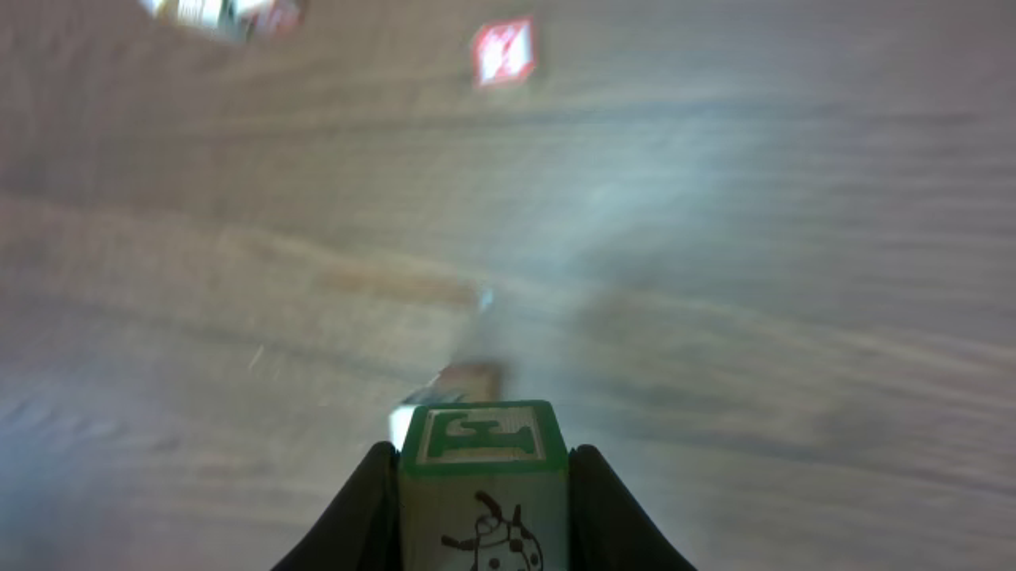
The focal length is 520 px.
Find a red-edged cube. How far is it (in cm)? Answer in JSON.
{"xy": [502, 42], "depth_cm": 28.3}
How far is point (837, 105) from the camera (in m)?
0.279
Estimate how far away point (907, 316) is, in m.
0.278
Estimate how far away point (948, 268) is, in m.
0.272
